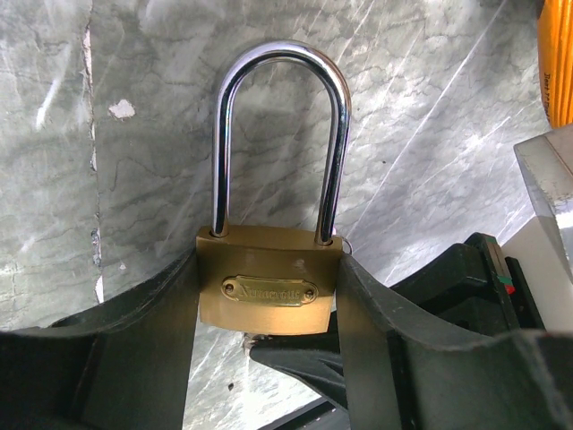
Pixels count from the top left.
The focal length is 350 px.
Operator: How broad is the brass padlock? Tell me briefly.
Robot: roughly 45 millimeters
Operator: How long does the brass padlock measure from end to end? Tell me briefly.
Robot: Around 111 millimeters, longest side.
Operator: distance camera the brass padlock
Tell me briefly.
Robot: Roughly 138 millimeters from the viewpoint.
